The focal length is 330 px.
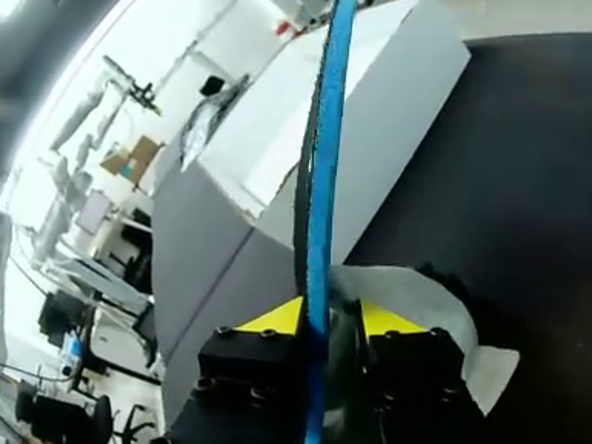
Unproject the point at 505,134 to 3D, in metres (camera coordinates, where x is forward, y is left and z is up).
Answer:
(0.224, -0.173, 0.070)

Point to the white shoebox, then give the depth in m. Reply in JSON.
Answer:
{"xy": [377, 99], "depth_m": 0.265}

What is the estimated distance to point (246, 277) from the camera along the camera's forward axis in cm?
43.9

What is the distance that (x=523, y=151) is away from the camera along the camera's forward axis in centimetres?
20.3

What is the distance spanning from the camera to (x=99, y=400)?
205.1 centimetres

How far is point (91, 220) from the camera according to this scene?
157.95 inches

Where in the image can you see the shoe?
(455, 329)

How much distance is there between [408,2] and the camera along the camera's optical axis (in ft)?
0.913

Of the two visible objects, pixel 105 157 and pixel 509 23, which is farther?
pixel 105 157

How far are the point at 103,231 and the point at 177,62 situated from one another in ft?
8.381

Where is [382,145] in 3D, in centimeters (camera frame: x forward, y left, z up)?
(28.4, -7.8, 7.0)

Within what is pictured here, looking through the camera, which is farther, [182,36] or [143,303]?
[182,36]

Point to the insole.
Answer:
[323, 160]

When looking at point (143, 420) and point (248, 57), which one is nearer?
point (143, 420)

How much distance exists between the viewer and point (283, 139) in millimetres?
576

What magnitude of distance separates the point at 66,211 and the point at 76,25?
3.755 meters

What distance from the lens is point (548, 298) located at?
14.8cm

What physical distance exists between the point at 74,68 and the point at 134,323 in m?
3.748

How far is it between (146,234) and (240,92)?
379.4 centimetres

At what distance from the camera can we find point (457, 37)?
11.11 inches
